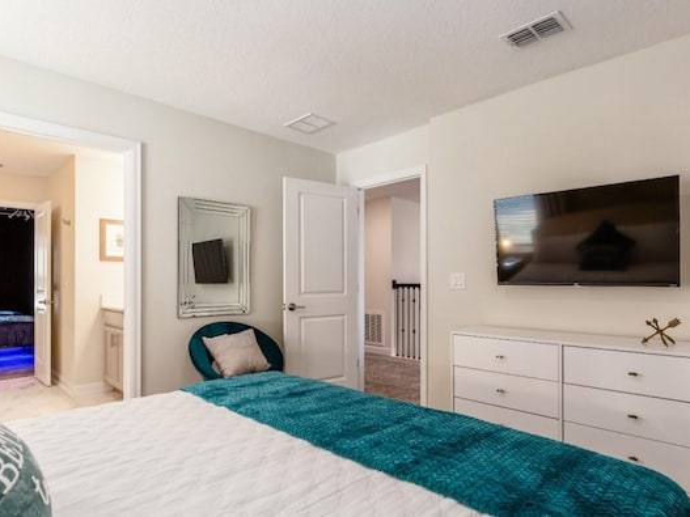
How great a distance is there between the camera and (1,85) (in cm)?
261

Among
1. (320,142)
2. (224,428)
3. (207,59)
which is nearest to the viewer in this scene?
(224,428)

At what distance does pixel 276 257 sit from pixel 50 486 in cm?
299

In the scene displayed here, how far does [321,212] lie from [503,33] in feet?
7.09

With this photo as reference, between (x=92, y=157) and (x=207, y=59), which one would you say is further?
(x=92, y=157)

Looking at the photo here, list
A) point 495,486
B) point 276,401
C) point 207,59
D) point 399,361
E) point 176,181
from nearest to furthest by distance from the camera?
1. point 495,486
2. point 276,401
3. point 207,59
4. point 176,181
5. point 399,361

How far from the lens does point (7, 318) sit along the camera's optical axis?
21.0 feet

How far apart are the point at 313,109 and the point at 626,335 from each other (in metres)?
2.58

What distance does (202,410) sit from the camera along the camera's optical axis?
170 centimetres

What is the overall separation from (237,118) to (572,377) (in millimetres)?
2987

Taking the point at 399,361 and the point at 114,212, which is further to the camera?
the point at 399,361

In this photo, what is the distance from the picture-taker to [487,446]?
126 cm

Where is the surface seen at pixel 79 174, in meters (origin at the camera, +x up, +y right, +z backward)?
(0.84, -2.67, -4.47)

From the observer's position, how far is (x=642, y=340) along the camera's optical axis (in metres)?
2.28

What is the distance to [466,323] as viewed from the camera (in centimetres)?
323

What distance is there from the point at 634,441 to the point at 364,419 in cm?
148

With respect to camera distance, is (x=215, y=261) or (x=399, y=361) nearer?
(x=215, y=261)

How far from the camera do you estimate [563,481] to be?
1.06m

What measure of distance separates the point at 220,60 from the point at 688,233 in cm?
277

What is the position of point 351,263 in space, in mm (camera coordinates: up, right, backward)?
(-51, 64, -4250)

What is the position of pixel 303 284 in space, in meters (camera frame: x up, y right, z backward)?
(-0.23, -0.37, -3.88)

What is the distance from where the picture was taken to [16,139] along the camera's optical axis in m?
3.94

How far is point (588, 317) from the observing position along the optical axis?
2632 mm
